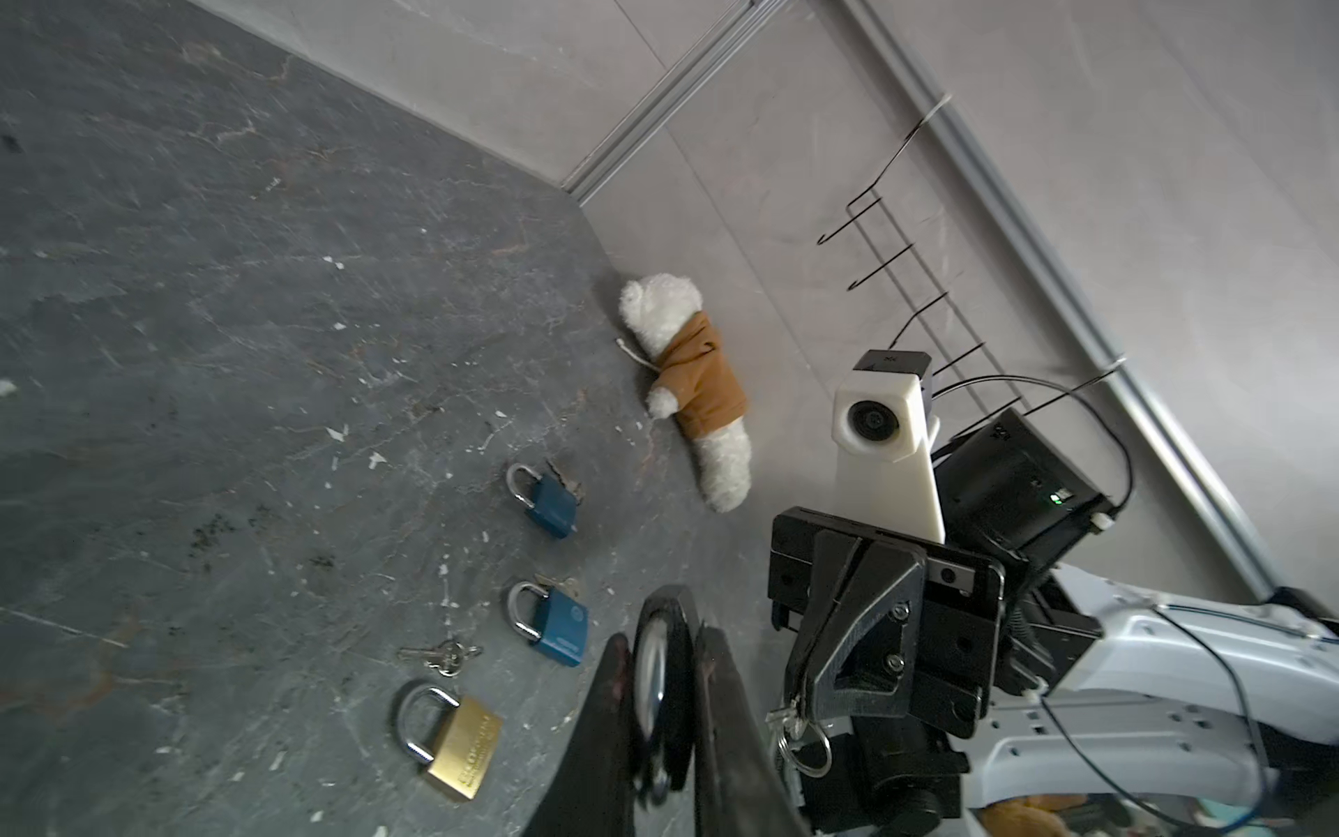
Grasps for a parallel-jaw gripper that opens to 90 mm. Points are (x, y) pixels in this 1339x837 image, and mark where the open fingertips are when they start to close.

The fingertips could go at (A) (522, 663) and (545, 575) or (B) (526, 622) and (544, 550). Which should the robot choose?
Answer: A

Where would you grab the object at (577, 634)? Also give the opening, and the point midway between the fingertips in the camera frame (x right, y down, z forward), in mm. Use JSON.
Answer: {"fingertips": [[530, 668], [551, 579]], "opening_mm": 58, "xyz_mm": [-84, 138, 310]}

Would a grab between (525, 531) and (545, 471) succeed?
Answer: Yes

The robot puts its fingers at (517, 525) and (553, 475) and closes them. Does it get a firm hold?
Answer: Yes

